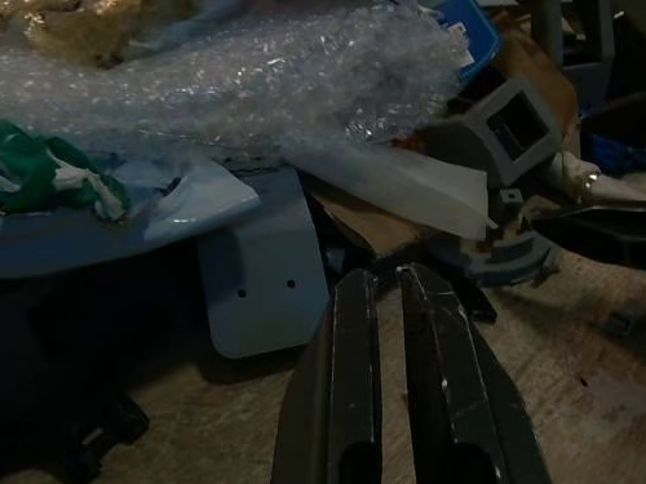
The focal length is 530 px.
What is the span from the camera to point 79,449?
193 millimetres

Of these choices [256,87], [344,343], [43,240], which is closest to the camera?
[344,343]

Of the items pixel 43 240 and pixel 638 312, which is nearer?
pixel 43 240

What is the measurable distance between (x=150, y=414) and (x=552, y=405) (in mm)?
152

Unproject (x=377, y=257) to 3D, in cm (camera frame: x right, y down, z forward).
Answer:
(2.3, 0.6, 21.9)

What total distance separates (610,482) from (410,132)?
0.521 feet

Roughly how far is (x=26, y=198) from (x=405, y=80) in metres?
0.16

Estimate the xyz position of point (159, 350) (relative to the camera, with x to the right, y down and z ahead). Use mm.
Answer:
(-69, 46, 230)

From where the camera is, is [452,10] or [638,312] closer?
[638,312]

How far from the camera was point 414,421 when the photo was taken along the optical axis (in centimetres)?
8.2

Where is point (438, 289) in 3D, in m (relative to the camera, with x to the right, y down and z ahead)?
(0.020, 0.008, 0.090)

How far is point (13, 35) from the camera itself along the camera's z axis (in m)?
0.22

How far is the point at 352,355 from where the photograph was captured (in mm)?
78

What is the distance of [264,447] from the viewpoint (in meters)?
0.19

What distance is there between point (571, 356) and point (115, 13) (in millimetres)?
233

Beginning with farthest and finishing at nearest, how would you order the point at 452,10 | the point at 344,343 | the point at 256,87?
the point at 452,10 → the point at 256,87 → the point at 344,343

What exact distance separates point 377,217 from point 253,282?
0.06m

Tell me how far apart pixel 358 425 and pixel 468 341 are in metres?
0.02

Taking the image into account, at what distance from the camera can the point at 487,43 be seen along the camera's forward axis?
0.952ft

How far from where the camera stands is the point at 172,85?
0.632 feet

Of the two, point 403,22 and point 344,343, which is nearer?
point 344,343

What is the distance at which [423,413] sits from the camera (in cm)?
7.8

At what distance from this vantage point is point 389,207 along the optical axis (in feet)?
0.76
